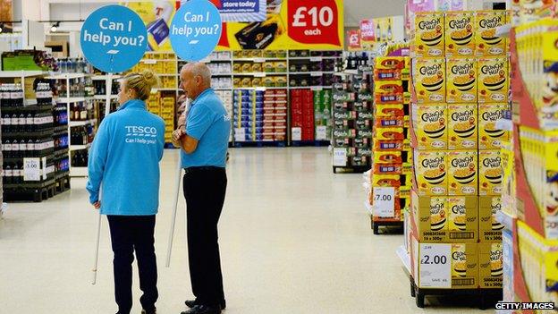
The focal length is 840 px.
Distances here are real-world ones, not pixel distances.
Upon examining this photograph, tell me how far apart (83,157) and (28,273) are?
7.35 meters

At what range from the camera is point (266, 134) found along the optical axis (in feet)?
68.4

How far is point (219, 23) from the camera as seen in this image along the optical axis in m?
6.38

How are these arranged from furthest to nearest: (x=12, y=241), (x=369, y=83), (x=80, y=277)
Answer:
(x=369, y=83) → (x=12, y=241) → (x=80, y=277)

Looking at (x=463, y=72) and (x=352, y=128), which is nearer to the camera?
(x=463, y=72)

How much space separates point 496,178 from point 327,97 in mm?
15273

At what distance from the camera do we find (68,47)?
69.5 feet

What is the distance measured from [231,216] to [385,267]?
3227 millimetres

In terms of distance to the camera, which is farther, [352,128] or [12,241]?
[352,128]

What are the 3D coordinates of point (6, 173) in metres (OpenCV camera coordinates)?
(-3.58, 0.22, 11.08)

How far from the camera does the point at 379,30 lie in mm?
16516

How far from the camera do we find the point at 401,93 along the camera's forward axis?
339 inches

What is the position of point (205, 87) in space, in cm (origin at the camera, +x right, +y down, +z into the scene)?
(-47, -45, 539)

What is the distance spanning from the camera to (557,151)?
2.74 m

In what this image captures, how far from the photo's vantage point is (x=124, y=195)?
491 cm

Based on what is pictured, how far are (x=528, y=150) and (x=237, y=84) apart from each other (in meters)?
18.3

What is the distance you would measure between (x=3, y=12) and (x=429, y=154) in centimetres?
1894

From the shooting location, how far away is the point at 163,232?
28.6 feet

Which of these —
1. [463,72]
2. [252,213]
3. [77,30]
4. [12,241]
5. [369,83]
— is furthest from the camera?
[77,30]

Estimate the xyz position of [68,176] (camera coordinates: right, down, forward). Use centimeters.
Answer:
(-311, 29, 1243)

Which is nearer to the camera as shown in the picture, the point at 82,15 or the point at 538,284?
the point at 538,284

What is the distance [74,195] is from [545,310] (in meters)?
9.67

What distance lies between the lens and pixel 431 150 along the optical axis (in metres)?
5.54
